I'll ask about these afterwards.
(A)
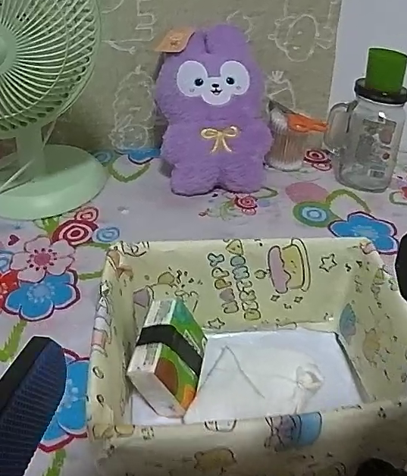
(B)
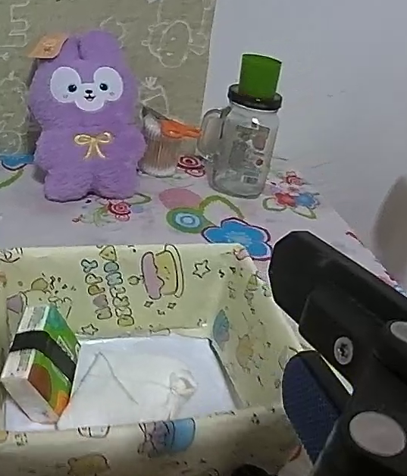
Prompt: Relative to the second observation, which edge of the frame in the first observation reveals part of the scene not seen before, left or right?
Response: left

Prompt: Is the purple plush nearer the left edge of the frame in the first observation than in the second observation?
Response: no

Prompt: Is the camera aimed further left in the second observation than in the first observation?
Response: no

